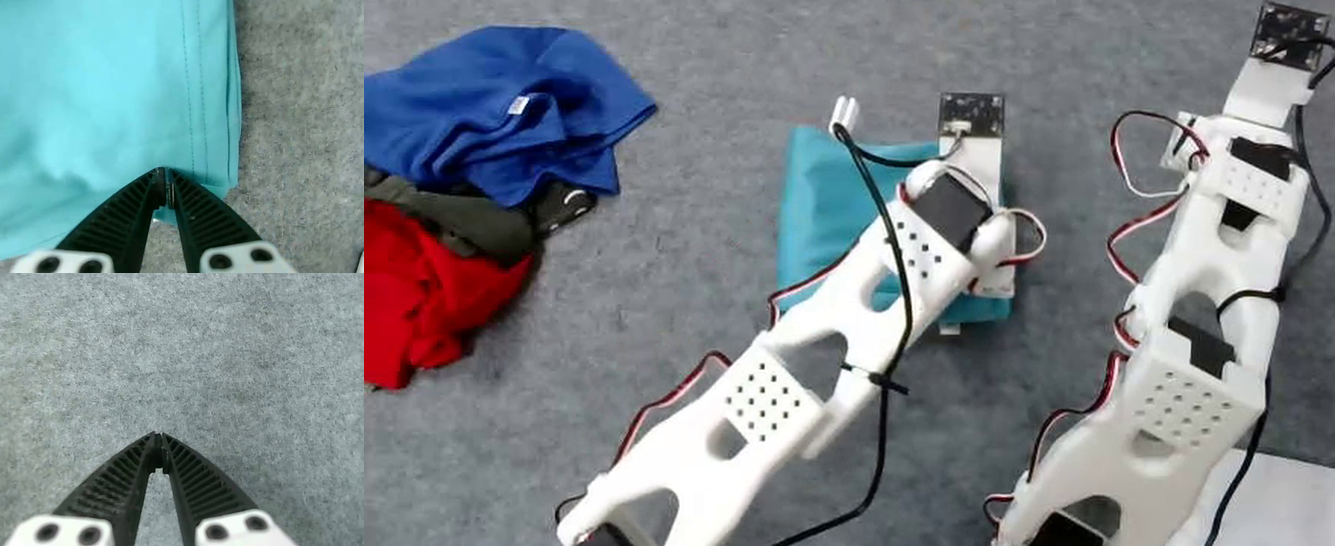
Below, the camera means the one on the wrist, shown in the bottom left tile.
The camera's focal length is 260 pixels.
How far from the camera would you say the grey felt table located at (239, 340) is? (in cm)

18.5

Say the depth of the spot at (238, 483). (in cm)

16.3

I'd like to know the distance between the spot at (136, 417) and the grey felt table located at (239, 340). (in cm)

9.1

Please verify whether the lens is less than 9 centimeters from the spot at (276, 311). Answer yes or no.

no

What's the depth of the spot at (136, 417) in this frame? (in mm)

171

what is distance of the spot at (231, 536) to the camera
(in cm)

7.3

